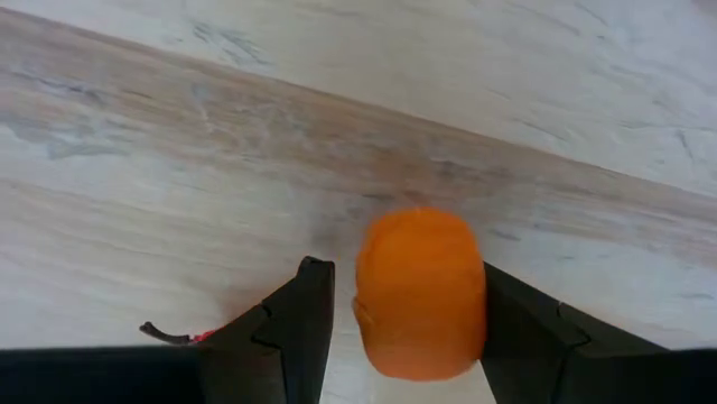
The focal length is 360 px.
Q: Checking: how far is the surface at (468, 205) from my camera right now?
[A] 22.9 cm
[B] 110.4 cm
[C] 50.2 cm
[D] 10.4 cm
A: [D]
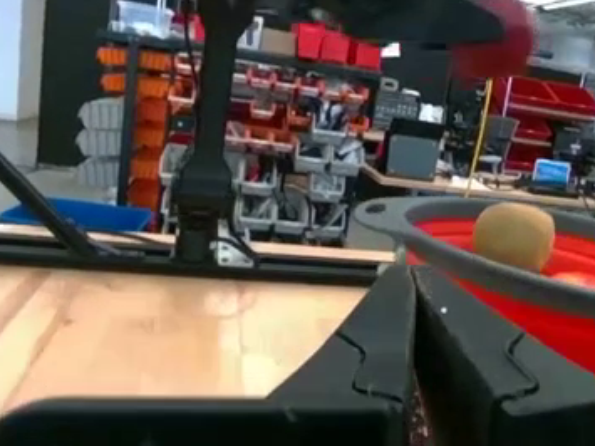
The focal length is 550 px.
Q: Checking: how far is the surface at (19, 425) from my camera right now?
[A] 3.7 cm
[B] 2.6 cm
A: [A]
